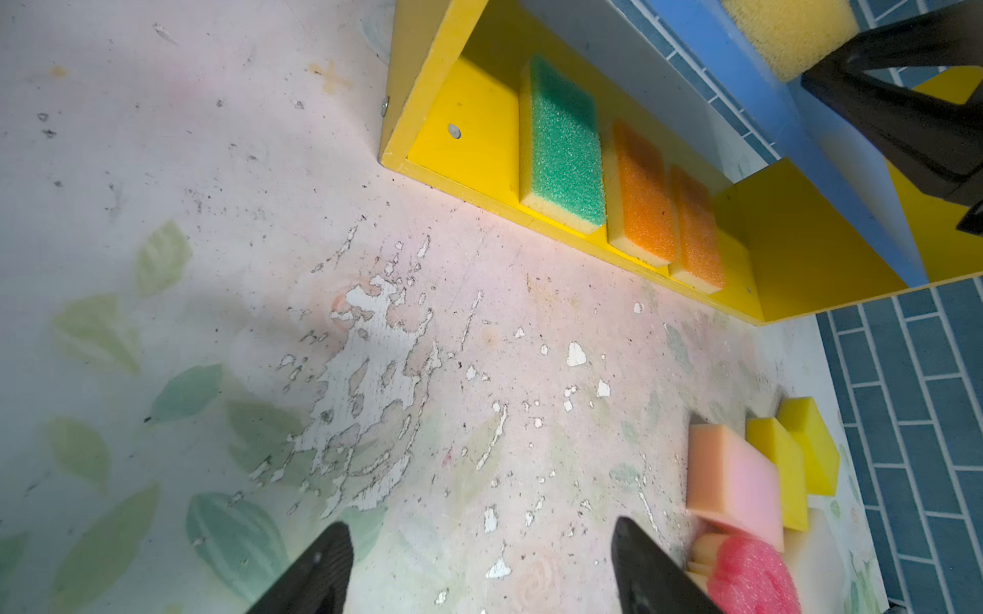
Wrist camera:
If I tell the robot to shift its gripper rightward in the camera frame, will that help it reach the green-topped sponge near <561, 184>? Yes.
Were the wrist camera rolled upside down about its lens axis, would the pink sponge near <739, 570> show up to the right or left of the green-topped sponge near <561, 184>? Left.
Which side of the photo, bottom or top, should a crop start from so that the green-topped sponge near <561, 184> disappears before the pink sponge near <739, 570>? Top.
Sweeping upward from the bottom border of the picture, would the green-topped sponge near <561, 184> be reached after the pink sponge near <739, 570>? Yes.
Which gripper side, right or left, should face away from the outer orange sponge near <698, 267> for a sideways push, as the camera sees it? Left.
